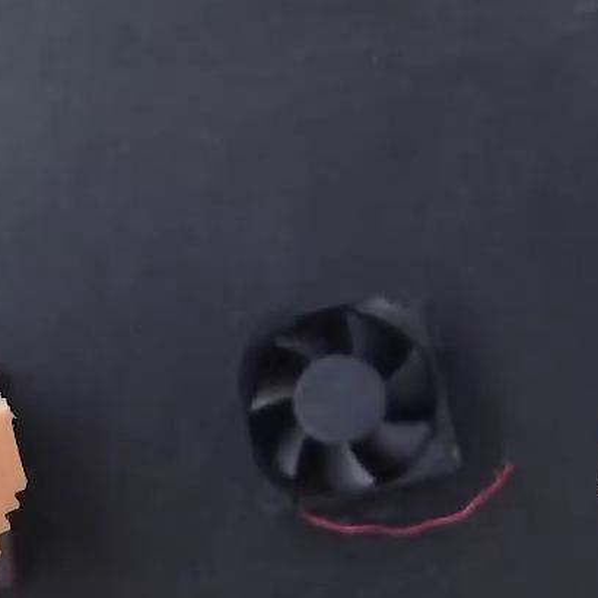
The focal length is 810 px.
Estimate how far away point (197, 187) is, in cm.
45.8
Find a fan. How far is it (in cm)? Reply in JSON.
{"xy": [343, 394], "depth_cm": 36.7}
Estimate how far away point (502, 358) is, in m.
0.40
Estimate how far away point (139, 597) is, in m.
0.36
